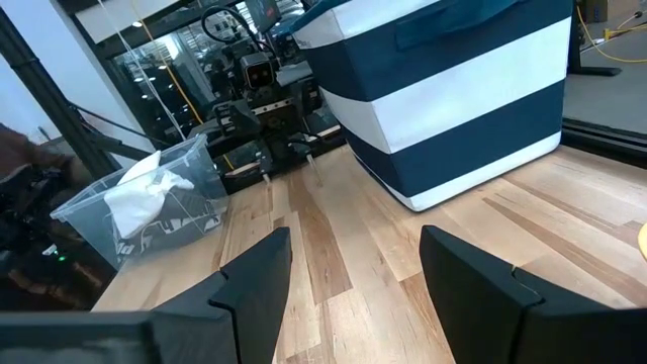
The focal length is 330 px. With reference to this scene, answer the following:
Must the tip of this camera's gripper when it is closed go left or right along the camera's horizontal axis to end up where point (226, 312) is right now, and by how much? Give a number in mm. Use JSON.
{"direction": "left", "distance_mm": 28}

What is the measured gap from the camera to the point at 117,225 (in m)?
0.566

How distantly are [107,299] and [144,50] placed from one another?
350.1 cm

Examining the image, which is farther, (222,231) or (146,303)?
(222,231)

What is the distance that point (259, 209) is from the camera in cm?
62.0

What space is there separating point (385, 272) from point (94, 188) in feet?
2.039

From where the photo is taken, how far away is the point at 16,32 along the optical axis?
596 mm

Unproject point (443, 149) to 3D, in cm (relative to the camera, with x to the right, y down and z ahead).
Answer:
(13.1, -3.8, 37.9)

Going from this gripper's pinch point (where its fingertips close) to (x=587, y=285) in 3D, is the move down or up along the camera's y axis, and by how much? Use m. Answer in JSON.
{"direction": "down", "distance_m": 0.063}

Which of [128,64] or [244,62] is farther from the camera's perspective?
[128,64]

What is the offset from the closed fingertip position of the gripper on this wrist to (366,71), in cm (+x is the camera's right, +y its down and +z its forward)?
(2.5, -12.8, 21.4)

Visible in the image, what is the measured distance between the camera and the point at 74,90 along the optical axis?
2937 millimetres

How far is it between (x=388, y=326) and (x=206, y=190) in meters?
0.427

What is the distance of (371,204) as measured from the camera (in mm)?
482

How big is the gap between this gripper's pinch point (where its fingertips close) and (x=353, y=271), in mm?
277

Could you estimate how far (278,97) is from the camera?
22.88 inches

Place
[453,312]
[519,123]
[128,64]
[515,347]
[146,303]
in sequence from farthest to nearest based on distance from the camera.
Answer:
[128,64] → [146,303] → [519,123] → [453,312] → [515,347]

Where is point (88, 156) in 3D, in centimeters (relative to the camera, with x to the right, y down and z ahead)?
(-49.7, -5.3, 66.8)

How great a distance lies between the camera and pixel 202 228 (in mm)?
610

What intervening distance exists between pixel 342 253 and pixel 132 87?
3.717 meters

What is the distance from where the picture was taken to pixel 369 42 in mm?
311

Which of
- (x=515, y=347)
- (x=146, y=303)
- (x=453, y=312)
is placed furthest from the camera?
(x=146, y=303)

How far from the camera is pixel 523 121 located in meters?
0.388

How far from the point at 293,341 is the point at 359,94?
25.8 cm

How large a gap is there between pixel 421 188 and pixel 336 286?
6.02 inches

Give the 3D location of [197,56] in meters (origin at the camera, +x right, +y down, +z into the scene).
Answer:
(-1.444, -1.370, 3.550)

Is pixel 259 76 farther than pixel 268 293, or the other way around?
pixel 259 76
